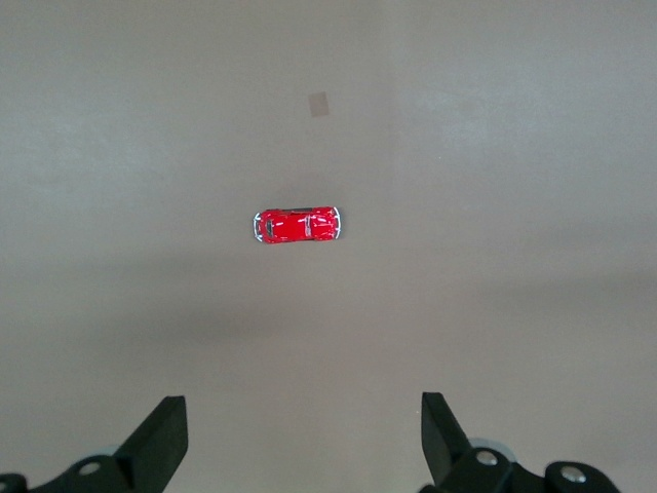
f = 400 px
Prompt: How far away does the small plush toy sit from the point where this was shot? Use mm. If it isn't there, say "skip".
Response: skip

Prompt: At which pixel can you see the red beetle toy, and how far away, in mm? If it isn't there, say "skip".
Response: (296, 225), 526 mm

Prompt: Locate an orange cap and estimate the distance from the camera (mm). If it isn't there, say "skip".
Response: skip

